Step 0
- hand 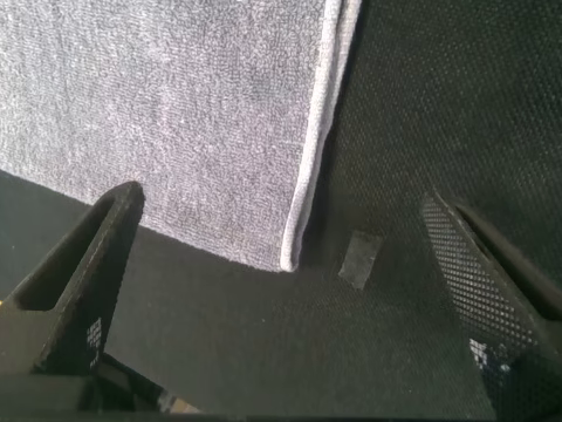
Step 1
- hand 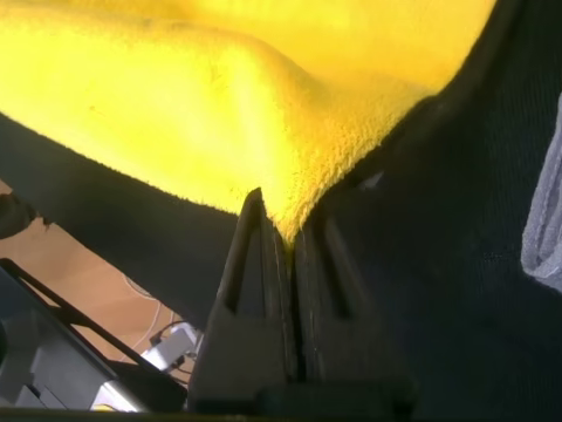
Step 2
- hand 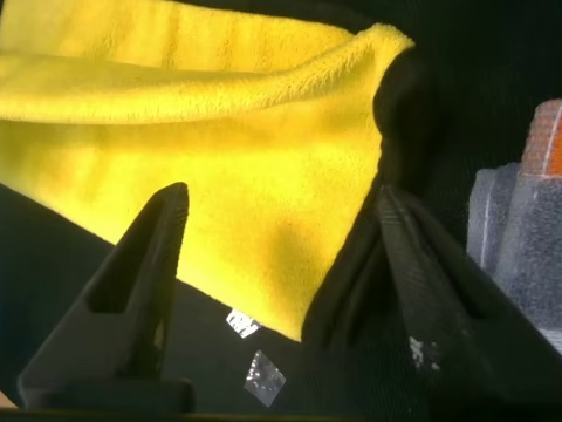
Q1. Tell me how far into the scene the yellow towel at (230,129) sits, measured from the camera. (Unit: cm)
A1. In camera coordinates, the yellow towel at (230,129) has a depth of 18.5 cm.

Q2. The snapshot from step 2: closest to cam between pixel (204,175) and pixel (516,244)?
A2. Pixel (204,175) and pixel (516,244) differ in depth, and the closer of them is pixel (516,244).

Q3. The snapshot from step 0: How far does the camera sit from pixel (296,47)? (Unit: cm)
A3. The z-distance from the camera to pixel (296,47) is 15.8 cm.

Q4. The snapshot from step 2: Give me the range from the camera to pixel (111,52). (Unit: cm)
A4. Pixel (111,52) sits 21.2 cm from the camera.

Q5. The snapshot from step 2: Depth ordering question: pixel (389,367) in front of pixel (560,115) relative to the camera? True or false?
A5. False.

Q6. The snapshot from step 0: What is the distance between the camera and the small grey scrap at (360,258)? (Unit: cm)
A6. The small grey scrap at (360,258) sits 19.1 cm from the camera.

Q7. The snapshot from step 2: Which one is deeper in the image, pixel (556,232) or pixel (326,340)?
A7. Given pixel (326,340) and pixel (556,232), the farther one from the lens is pixel (326,340).

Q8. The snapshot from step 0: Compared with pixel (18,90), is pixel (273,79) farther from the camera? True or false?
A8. False.

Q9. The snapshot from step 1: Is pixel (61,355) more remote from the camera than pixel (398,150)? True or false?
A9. True.

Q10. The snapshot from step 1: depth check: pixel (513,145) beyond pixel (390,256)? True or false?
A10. False.

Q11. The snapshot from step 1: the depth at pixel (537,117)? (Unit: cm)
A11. Measured from the camera, pixel (537,117) is 18.0 cm away.

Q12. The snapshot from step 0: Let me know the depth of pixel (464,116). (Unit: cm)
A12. The distance between the lens and pixel (464,116) is 15.4 cm.

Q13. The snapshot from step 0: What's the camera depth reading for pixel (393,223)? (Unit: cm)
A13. The depth at pixel (393,223) is 17.9 cm.

